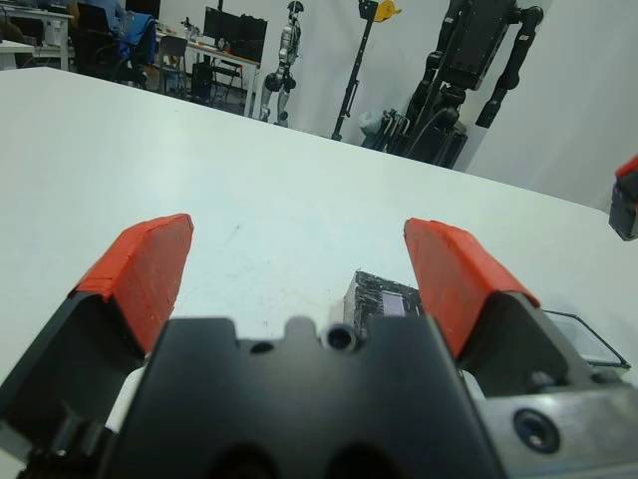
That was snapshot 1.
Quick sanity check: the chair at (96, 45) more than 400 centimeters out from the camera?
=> no
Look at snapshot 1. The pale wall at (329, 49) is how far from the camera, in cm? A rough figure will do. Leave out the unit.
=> 256
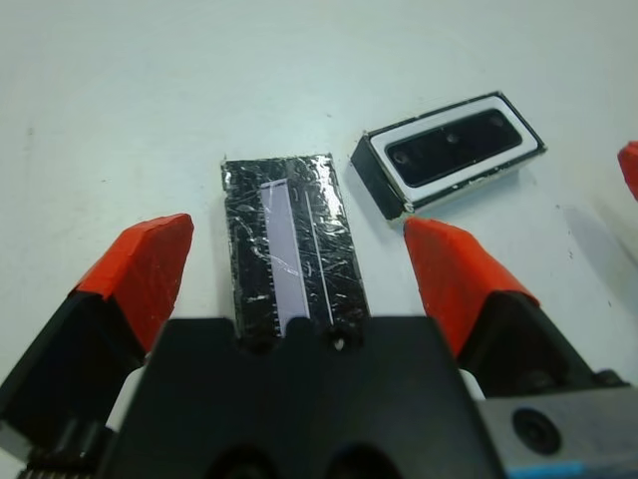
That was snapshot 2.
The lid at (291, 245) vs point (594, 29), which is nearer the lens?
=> lid at (291, 245)
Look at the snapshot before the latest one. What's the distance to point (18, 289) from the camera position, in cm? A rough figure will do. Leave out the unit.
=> 15
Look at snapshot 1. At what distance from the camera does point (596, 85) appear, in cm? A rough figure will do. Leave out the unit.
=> 232
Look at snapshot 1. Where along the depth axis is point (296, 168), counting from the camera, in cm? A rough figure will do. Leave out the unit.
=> 46
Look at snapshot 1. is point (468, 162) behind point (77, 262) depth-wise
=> yes
